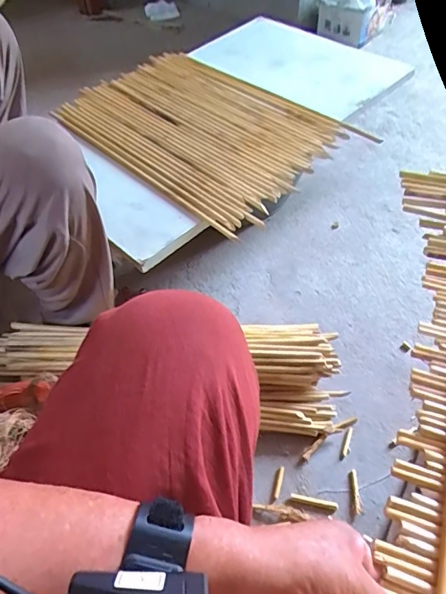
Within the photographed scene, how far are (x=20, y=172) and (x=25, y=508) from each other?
1.116ft

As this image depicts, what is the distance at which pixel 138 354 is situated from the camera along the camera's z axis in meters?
0.339

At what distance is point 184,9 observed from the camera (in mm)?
1751

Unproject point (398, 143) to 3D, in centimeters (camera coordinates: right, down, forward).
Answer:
(45.2, -39.7, 115.8)

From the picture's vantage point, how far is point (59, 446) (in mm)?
323

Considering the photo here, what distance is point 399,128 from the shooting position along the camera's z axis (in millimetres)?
1195

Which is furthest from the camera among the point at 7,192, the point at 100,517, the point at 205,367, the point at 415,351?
the point at 7,192

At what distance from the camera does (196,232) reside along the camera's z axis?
72.7 centimetres

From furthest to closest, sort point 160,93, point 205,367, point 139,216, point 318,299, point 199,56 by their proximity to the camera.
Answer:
point 199,56 > point 160,93 > point 318,299 > point 139,216 > point 205,367

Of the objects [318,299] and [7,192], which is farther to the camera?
[318,299]

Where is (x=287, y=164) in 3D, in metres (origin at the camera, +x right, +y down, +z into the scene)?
(0.113, -0.234, 0.793)

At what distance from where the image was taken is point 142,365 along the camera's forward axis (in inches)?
13.13

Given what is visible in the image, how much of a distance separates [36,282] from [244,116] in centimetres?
52.4

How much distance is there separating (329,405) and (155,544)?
1.542 ft

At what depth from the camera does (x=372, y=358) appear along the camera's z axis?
0.773 meters

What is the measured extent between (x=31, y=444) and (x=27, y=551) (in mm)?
100

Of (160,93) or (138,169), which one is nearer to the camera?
(138,169)

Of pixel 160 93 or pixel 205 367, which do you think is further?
pixel 160 93

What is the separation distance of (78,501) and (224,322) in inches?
6.59

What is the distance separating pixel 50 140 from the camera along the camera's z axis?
18.21 inches

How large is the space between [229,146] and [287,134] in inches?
4.66

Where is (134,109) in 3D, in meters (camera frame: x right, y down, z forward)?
(-0.182, -0.384, 0.919)

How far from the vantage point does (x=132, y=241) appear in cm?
69.3
